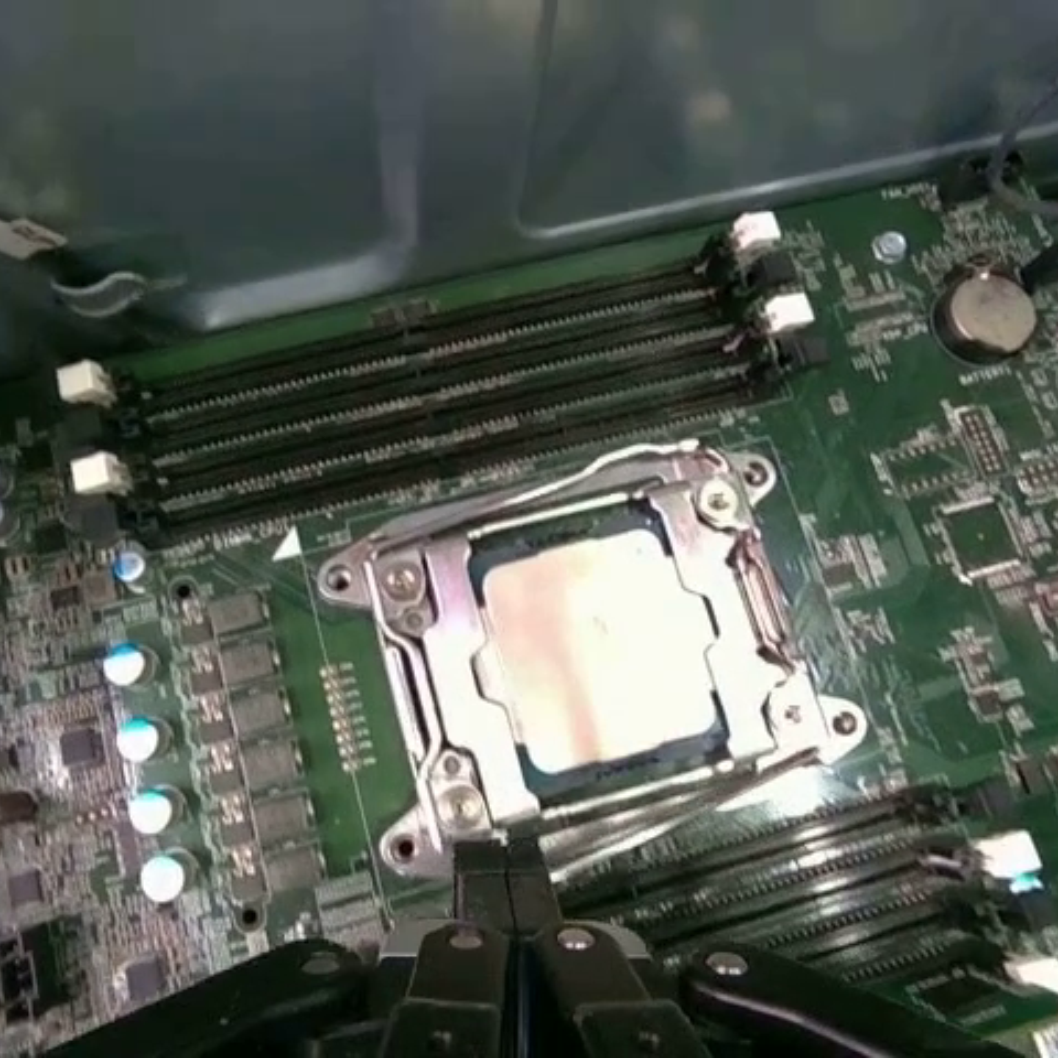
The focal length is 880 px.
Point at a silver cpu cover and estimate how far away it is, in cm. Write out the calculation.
Pixel: (587, 627)
Edge pixels: (395, 699), (779, 590)
Apparent span = √((779 - 395)² + (699 - 590)²) = 399 px
Actual span ≈ 8.3 cm
Distance from the camera = focal length × actual span / apparent span = 880 × 8.3 / 399 = 18.3 cm
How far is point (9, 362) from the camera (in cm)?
19.1
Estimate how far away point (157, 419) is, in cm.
19.0
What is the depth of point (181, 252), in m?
0.18
